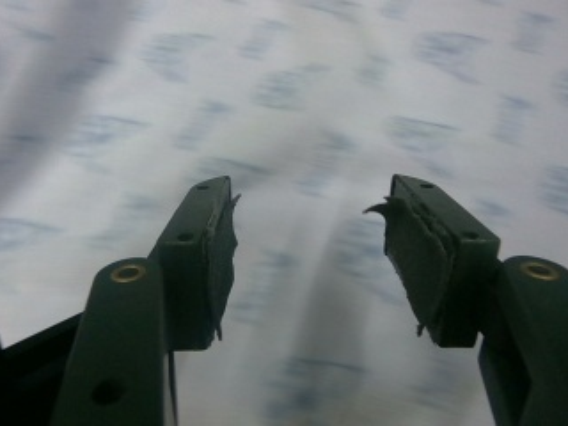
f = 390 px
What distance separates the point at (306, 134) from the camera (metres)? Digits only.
0.162

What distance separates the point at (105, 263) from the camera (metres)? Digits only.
0.143

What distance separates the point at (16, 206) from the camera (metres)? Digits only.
0.156

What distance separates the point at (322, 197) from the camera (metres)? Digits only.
0.149

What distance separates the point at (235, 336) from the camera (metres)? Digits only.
0.130

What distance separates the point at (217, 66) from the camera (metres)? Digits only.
0.181

